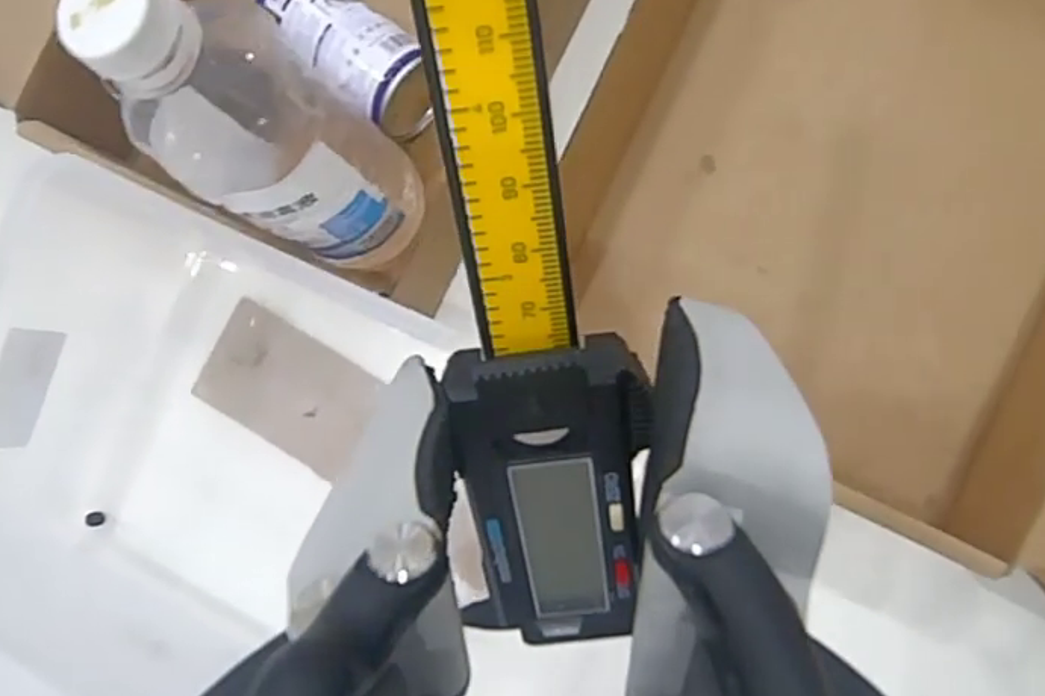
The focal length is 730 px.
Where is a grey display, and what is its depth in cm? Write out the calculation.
Location: (550, 494)
Edges: (521, 542), (599, 533)
Span in the image = √((599 - 521)² + (542 - 533)²) = 79 px
Actual span ≈ 1.4 cm
Distance = focal length × actual span / span in the image = 730 × 1.4 / 79 = 12.9 cm
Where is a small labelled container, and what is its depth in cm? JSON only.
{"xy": [362, 56], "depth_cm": 32.6}
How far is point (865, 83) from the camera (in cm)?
33.1
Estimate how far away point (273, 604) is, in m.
0.369
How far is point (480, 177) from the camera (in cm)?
9.9
